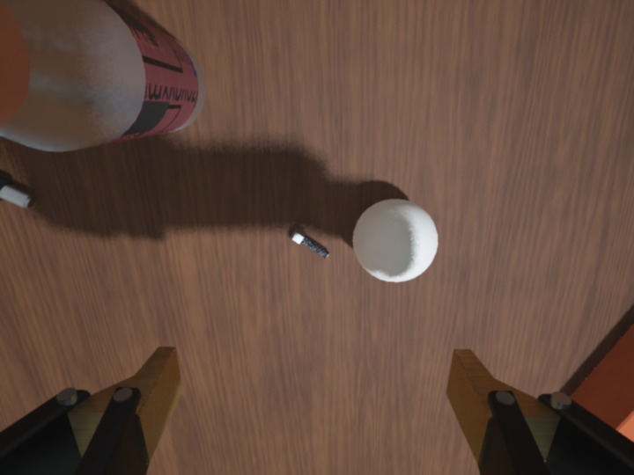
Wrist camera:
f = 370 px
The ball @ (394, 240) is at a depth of 0.171m.
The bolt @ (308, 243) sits 0.207m from the camera.
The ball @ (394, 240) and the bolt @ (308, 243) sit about 0.054m from each other.
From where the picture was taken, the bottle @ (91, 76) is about 0.089m away.
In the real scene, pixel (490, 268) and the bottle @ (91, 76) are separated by 0.216m, point to point.
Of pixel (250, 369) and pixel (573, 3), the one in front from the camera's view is pixel (573, 3).
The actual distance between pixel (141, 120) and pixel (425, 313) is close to 0.189m.
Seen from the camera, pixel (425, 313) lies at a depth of 0.232m.
